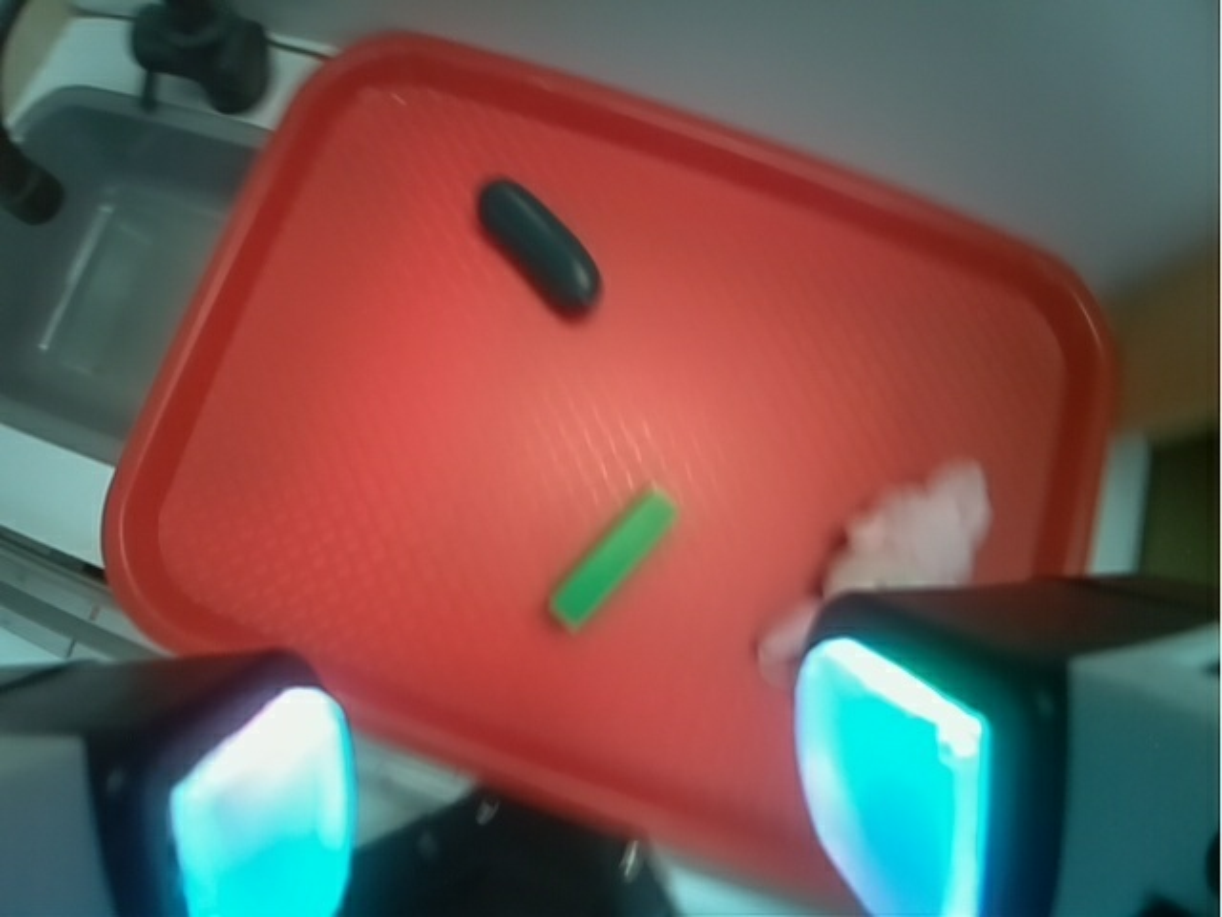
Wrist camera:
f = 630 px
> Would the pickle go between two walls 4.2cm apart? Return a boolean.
True
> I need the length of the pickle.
Approx. 7.3cm
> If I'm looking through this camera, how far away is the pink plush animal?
Approx. 25.4cm
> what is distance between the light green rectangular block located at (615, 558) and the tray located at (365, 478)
Approx. 11.3cm
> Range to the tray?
Approx. 27.1cm
